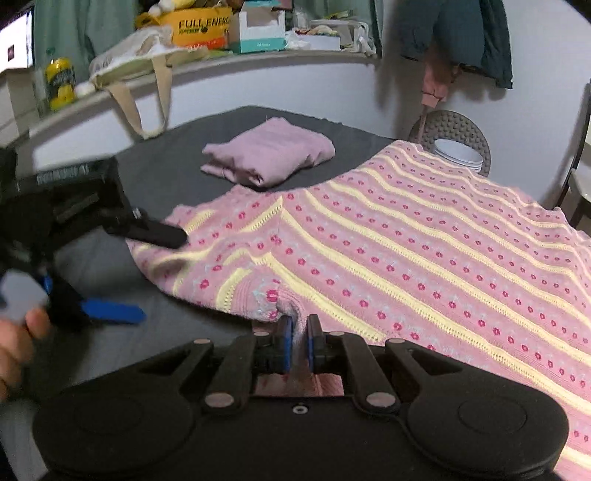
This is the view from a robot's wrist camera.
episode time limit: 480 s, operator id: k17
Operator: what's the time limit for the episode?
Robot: the episode time limit is 480 s.
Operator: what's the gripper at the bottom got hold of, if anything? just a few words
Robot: the edge of a pink striped cloth
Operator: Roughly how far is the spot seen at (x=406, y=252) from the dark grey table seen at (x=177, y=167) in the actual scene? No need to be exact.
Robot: Estimated: 37 centimetres.
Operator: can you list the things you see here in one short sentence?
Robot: there's a pink striped cloth and a folded lilac cloth on a dark grey table, two black grippers, part of a hand, a ledge with bags and boxes, some hanging clothes and chairs.
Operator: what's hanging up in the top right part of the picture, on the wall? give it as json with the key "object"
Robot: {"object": "dark clothing"}
